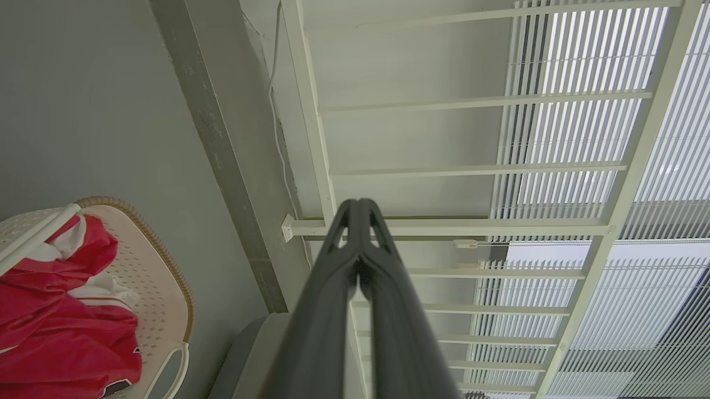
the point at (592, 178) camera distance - 931 millimetres.
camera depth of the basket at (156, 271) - 446 millimetres.
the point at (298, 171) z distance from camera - 1146 millimetres.
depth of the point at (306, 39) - 721 millimetres.
